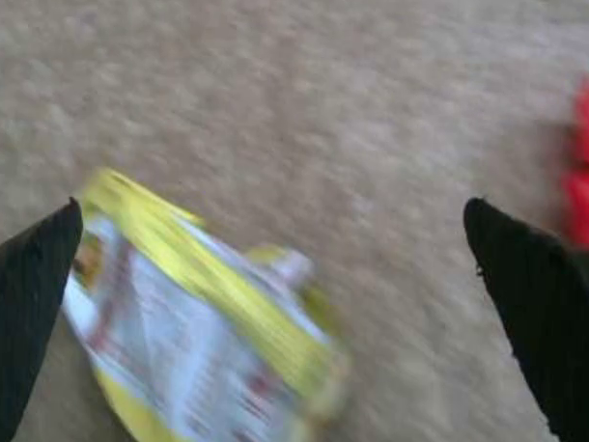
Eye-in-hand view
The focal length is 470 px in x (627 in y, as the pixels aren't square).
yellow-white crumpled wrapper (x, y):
(208, 345)
